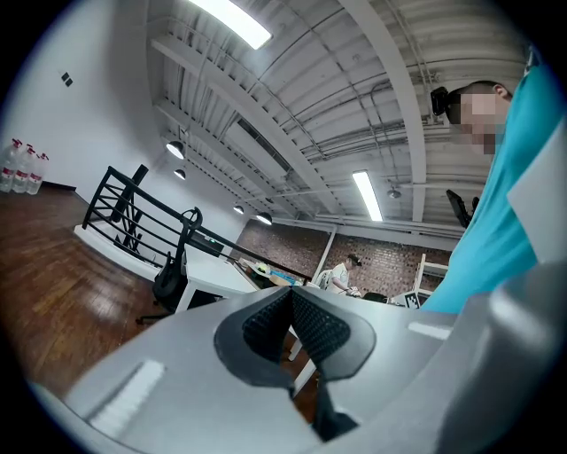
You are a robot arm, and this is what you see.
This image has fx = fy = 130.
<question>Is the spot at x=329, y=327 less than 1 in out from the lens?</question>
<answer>No</answer>
